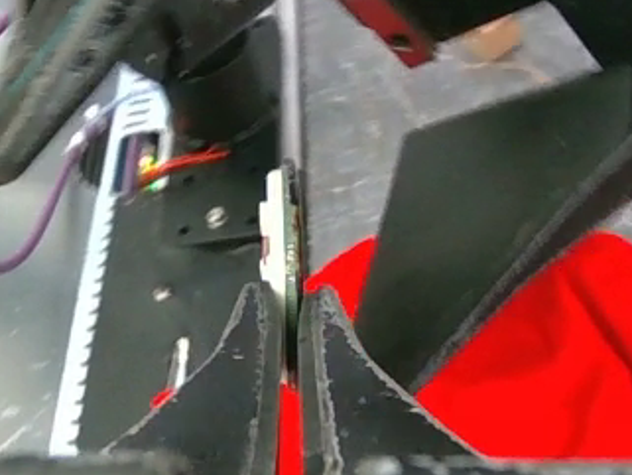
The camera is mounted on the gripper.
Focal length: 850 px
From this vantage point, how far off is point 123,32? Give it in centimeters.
12.1cm
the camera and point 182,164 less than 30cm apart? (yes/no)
no
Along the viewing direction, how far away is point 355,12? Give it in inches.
7.8in
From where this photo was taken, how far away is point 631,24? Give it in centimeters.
17.5cm
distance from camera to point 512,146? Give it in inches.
7.4in
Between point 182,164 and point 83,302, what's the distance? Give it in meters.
0.102m
